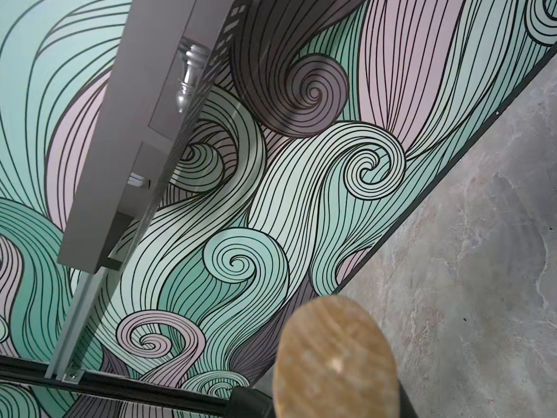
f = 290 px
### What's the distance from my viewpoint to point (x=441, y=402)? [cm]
around 27.4cm

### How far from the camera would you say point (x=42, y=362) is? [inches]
around 29.1in

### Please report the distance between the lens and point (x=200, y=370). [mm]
around 788mm

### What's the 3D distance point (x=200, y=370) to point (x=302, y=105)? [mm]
around 671mm

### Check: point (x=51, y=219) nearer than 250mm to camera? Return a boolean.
false

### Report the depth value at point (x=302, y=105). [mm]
around 436mm

